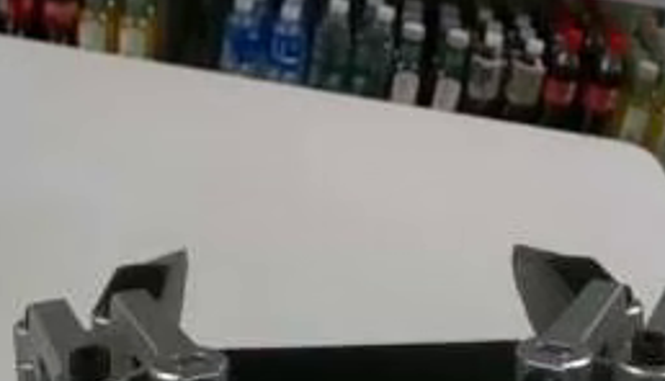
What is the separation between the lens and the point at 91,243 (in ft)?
1.566

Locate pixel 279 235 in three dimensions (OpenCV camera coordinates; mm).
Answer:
(-31, 26, 513)

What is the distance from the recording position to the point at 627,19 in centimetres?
167.3

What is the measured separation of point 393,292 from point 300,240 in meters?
0.065

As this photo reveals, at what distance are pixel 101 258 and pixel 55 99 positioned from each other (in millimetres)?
184

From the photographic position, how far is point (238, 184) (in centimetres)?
55.2

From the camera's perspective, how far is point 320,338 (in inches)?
17.47

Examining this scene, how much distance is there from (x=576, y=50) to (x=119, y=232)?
1.177m

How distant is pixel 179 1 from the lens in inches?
54.42

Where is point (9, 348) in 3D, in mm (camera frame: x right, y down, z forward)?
(-148, 72, 404)

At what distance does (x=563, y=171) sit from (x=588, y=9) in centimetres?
107.9

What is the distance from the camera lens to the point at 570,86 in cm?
152.0

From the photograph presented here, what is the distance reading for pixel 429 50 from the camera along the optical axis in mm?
1553

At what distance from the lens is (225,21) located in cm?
150.7

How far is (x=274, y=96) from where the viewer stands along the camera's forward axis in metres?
0.662

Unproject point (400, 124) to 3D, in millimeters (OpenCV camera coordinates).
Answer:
(54, -51, 660)
